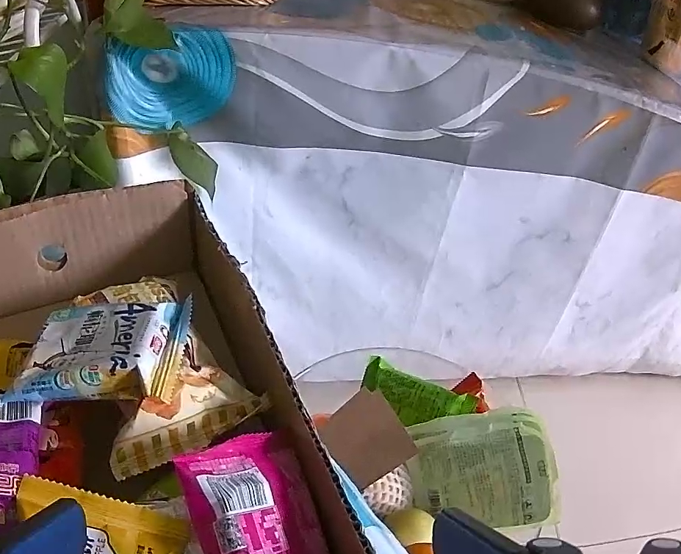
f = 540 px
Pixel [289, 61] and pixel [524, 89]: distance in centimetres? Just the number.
19.5
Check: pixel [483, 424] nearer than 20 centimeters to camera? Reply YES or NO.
NO
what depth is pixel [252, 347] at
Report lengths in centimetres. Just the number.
27.7
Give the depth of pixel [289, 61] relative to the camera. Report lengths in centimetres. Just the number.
39.8
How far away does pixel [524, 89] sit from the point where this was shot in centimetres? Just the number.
42.8
